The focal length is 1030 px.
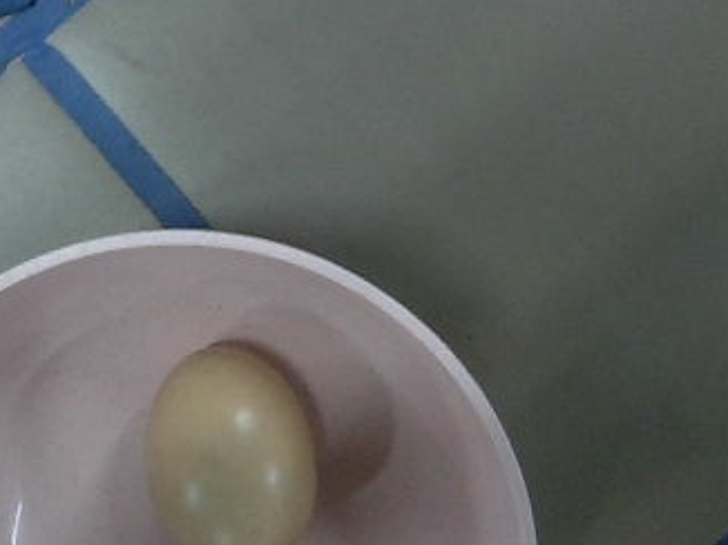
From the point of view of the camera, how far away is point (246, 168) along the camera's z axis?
0.846 ft

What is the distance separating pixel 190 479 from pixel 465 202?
97 millimetres

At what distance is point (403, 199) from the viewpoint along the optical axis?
0.867ft

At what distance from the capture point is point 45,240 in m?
0.255

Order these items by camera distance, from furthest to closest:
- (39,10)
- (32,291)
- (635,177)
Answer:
(635,177)
(39,10)
(32,291)

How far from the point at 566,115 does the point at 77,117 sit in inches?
4.88

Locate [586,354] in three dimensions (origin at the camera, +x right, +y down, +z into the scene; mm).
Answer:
(58, 21, 277)

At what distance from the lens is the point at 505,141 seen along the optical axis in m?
0.266

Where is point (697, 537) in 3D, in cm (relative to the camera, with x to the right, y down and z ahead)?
(8.9, 7.1, 28.8)

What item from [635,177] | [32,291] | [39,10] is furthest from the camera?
[635,177]

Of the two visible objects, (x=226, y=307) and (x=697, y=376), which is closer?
(x=226, y=307)

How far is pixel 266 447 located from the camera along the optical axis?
0.237 meters

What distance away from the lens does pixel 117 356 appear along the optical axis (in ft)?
0.833

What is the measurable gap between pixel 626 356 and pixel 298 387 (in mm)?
88

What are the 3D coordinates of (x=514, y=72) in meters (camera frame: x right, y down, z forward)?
(0.038, -0.051, 0.264)

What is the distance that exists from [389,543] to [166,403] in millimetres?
66

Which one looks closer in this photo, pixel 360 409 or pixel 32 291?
pixel 32 291

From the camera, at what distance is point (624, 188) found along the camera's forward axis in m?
0.272

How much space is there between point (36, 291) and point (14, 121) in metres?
0.051

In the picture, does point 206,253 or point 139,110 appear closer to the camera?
point 206,253

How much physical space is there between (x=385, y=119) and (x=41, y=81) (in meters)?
0.087

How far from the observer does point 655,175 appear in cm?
27.2

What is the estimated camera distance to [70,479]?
10.14 inches
